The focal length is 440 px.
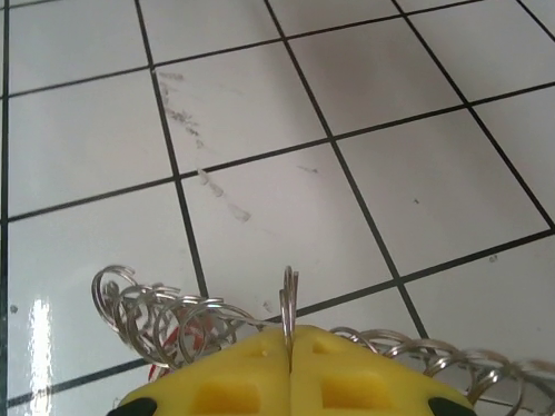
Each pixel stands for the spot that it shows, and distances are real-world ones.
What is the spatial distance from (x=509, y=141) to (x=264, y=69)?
17.3cm

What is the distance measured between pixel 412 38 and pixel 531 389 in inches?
9.75

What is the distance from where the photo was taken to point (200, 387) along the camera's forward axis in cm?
7.1

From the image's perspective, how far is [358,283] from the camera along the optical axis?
0.771 feet

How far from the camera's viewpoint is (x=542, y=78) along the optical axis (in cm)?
30.9

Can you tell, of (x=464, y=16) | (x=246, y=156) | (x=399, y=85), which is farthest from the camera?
(x=464, y=16)

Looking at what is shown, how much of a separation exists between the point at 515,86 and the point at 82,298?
1.020ft

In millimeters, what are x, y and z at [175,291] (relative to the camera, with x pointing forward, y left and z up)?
(231, 53, -44)

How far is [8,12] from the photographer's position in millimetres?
342

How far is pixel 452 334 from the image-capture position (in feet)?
0.73

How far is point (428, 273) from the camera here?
0.781 feet

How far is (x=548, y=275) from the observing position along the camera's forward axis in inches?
9.35

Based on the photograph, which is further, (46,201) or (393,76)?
(393,76)

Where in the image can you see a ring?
(290, 304)

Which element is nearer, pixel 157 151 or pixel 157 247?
pixel 157 247

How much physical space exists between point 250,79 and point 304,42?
0.05m

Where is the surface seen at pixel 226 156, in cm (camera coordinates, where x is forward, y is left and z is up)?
(27.4, 3.2, 3.2)

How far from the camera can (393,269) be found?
0.24 m
